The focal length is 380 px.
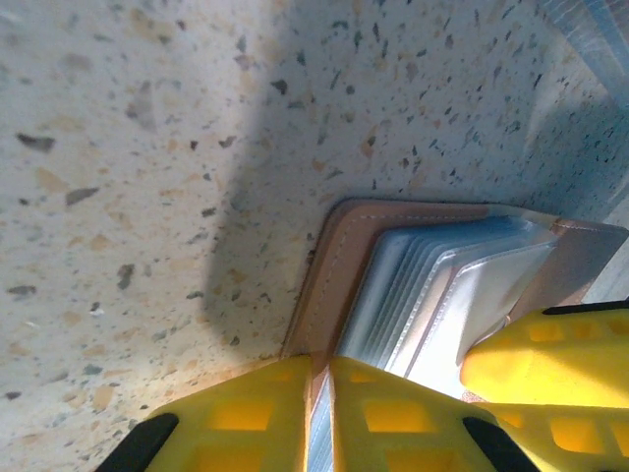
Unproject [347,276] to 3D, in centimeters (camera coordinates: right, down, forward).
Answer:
(0.7, 0.9, 8.5)

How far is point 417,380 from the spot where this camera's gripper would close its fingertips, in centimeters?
3.5

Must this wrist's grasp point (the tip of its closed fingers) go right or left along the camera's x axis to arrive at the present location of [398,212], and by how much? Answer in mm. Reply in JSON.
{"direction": "right", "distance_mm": 17}

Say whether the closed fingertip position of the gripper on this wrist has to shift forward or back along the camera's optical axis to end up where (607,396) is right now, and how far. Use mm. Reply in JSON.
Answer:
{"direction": "forward", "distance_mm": 28}

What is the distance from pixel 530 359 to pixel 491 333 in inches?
0.64

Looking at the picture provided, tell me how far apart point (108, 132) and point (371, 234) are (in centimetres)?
5.4

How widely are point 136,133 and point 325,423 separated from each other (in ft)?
0.300

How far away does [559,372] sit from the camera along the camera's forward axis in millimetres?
124

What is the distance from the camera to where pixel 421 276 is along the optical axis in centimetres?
8.4

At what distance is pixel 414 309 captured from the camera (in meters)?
0.086

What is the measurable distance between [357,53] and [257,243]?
3.5 centimetres

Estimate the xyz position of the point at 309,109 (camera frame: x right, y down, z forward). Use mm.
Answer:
(-1, -20, 60)

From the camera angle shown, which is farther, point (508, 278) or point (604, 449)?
point (508, 278)

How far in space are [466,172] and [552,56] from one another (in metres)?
0.036

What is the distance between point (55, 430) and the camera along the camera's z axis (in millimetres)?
62

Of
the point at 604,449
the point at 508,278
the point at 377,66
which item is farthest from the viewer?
the point at 508,278

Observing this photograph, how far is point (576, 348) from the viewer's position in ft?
0.396

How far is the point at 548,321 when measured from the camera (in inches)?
5.39

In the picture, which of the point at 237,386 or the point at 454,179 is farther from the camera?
the point at 454,179

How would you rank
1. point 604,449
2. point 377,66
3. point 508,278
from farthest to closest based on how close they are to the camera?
1. point 508,278
2. point 604,449
3. point 377,66

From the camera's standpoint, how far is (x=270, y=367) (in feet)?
0.266

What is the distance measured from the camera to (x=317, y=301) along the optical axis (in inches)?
3.27

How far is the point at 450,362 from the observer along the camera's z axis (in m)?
0.125

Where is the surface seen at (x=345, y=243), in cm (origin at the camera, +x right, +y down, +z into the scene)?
(0.6, 0.2, 7.9)

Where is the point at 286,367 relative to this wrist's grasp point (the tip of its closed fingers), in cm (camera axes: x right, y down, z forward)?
(-0.7, -0.6, -1.2)

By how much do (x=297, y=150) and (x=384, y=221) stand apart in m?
0.029
